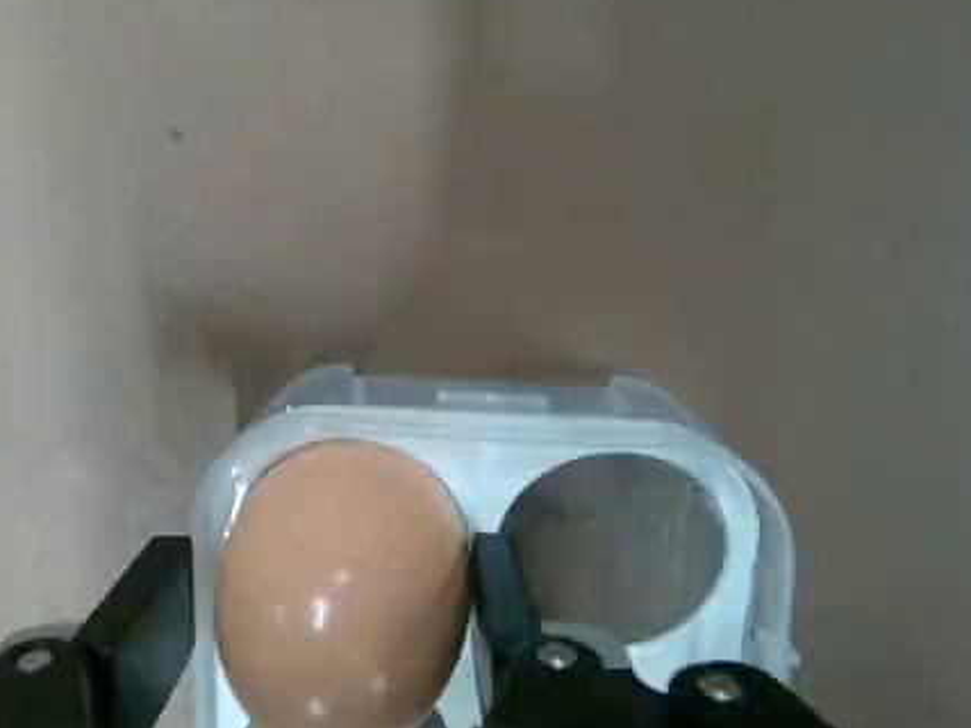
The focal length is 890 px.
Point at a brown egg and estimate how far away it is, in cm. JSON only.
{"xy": [344, 563], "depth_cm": 12.6}
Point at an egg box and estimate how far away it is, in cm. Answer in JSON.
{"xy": [608, 476], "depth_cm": 17.0}
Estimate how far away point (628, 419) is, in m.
0.147
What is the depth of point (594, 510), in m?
0.173
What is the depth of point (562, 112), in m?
0.170
